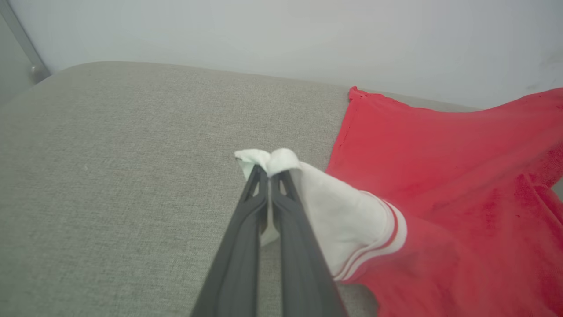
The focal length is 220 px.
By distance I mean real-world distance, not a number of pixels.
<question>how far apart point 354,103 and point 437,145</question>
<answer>roughly 13.3cm</answer>
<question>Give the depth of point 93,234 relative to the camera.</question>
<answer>roughly 16.4cm</answer>
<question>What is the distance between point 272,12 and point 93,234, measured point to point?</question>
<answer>roughly 50.5cm</answer>
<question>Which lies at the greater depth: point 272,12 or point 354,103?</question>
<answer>point 272,12</answer>
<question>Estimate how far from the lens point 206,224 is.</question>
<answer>roughly 18.2cm</answer>
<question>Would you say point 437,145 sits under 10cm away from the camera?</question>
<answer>no</answer>
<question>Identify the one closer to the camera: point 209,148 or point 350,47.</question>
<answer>point 209,148</answer>
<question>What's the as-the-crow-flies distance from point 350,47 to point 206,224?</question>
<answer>roughly 52.3cm</answer>
